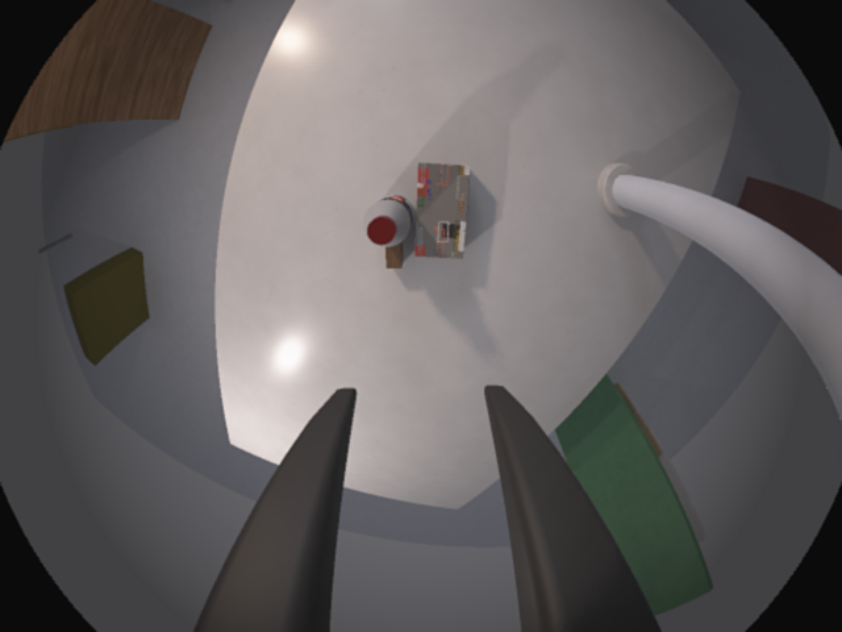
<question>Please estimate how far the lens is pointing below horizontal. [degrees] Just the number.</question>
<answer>61</answer>
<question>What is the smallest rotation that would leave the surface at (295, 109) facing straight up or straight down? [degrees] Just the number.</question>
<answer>0</answer>
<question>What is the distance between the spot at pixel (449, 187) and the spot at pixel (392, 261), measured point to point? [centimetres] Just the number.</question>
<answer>13.2</answer>
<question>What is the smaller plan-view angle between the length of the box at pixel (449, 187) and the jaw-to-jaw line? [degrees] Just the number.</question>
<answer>87</answer>
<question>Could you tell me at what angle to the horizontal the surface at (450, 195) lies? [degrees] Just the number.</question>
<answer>0</answer>
